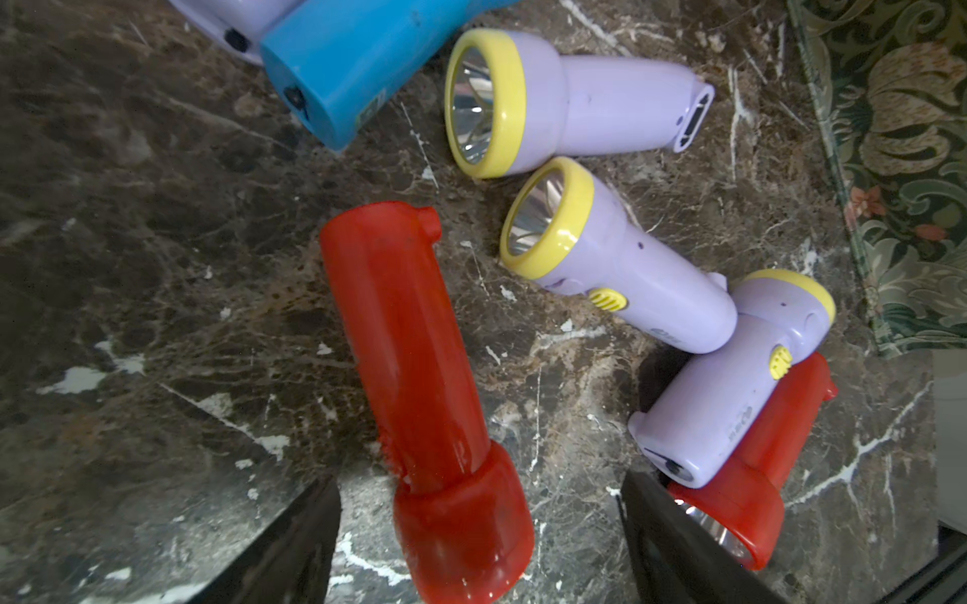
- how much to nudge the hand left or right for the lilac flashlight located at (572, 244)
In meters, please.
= 0.033 right
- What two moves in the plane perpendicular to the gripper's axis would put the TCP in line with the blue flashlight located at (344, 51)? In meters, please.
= 0.039 left, 0.104 up
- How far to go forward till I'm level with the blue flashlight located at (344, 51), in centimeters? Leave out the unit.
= 5.6
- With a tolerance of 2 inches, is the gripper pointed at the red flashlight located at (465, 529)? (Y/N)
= Y.
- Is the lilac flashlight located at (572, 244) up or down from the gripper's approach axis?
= up
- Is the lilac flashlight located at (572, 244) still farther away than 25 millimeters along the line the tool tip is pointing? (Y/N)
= Y.
